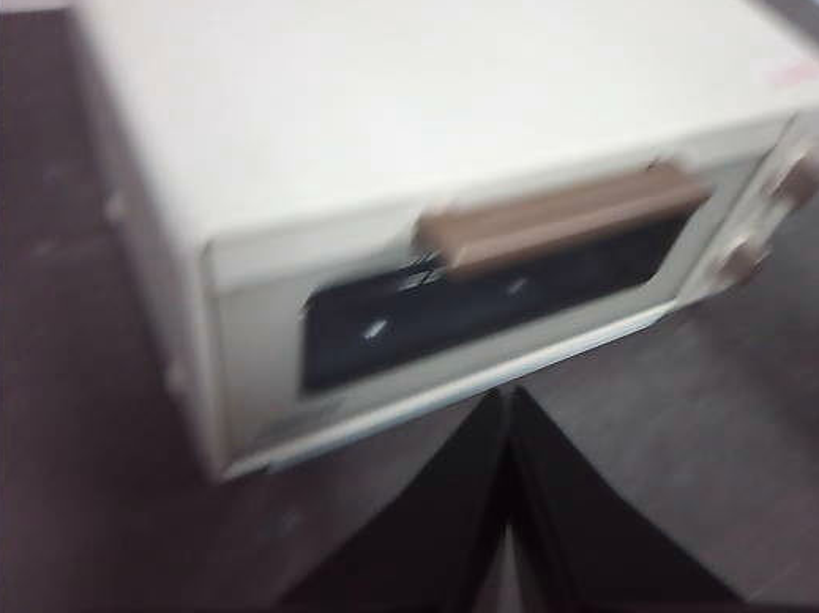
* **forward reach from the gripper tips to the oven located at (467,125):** 17.7 centimetres
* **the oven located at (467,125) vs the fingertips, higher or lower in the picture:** Higher
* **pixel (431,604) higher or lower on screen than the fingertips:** Lower
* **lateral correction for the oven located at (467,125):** Left
